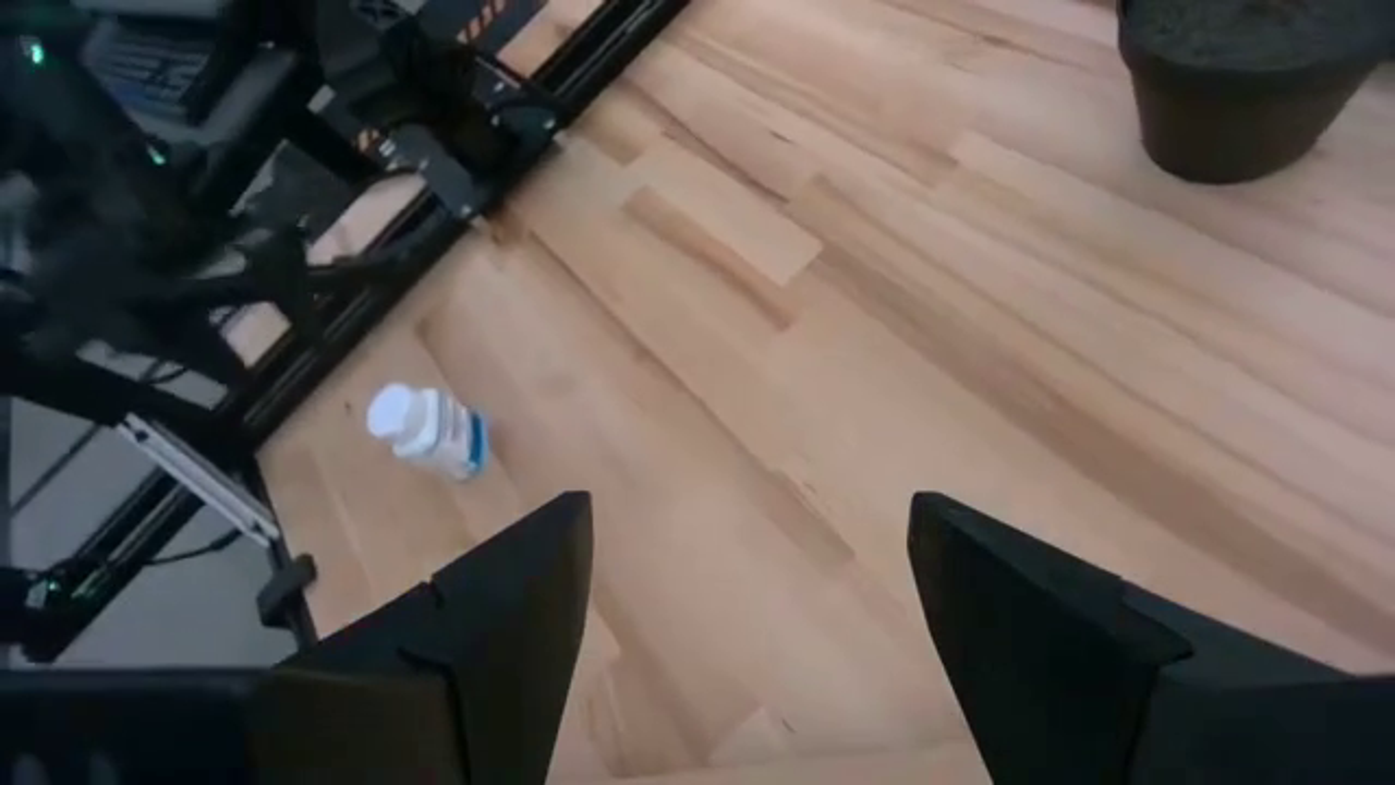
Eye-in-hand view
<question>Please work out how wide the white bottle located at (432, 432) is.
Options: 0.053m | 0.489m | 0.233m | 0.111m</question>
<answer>0.053m</answer>
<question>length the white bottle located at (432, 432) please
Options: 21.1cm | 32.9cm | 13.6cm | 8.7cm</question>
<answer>8.7cm</answer>
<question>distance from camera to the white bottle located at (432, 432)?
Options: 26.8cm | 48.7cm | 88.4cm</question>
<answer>48.7cm</answer>
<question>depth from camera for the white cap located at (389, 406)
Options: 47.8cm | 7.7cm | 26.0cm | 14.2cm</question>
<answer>47.8cm</answer>
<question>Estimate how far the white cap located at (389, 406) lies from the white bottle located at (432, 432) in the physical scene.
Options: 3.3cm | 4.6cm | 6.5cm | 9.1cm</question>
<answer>3.3cm</answer>
